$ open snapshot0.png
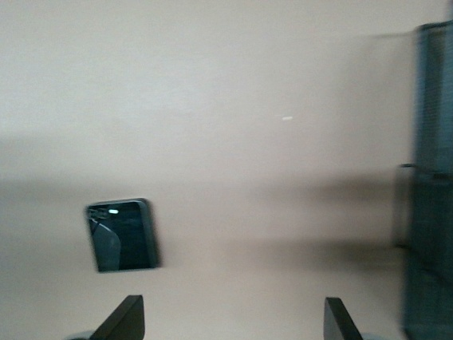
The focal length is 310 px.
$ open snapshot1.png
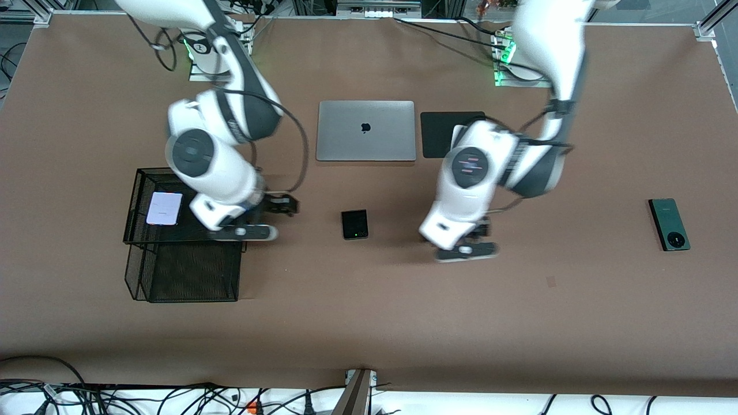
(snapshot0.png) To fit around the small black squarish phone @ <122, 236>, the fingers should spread 77 mm.
